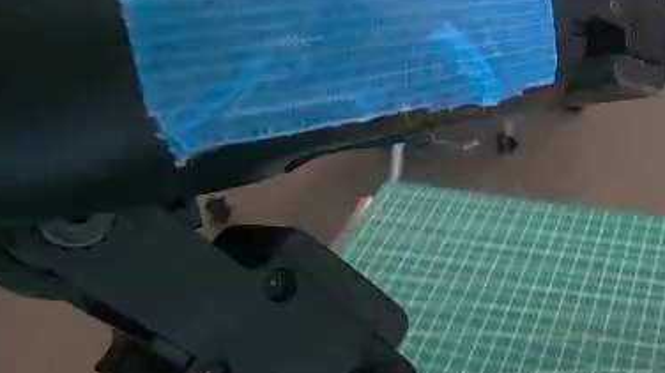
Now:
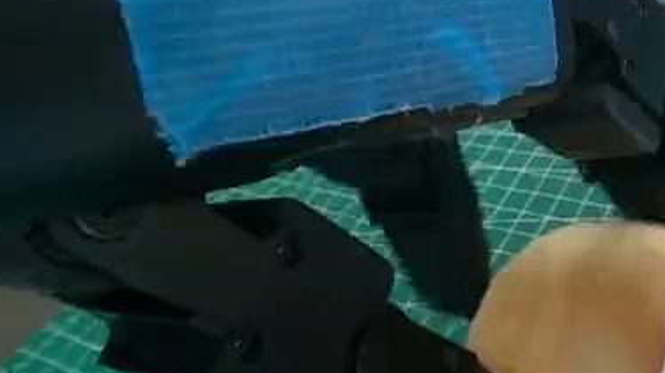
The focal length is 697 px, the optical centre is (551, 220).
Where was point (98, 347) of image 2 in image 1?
out of view
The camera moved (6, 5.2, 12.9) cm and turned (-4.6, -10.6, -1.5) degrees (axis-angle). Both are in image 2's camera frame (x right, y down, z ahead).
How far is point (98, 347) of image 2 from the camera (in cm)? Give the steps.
Same point in image 1: out of view, so can't triangulate
Depth ≈ 22.9 cm
